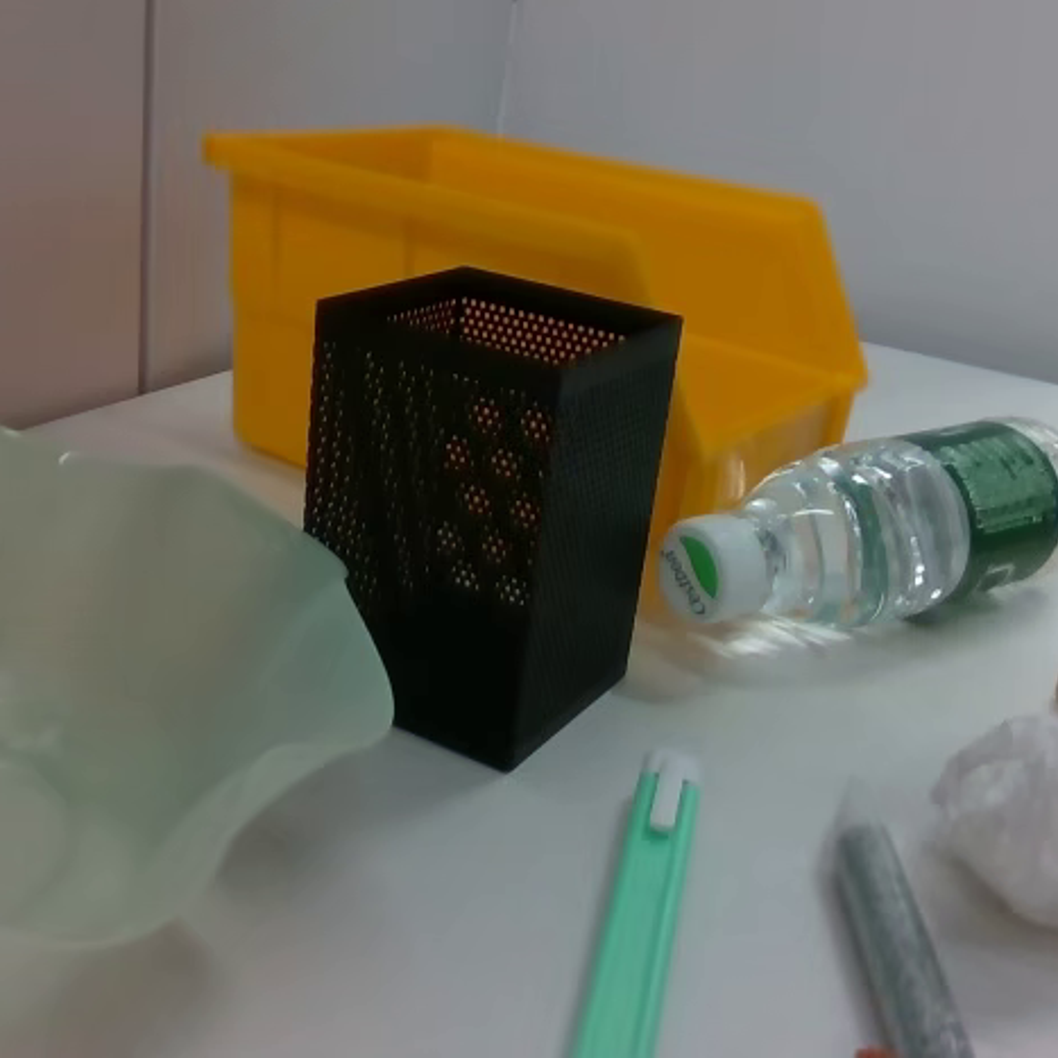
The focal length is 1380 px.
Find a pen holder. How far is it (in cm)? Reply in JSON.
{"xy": [488, 422], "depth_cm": 32.5}
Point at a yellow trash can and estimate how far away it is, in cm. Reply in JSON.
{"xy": [372, 207], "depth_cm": 46.4}
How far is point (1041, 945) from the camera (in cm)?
31.3
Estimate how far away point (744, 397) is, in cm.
53.8
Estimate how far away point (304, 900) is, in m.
0.30
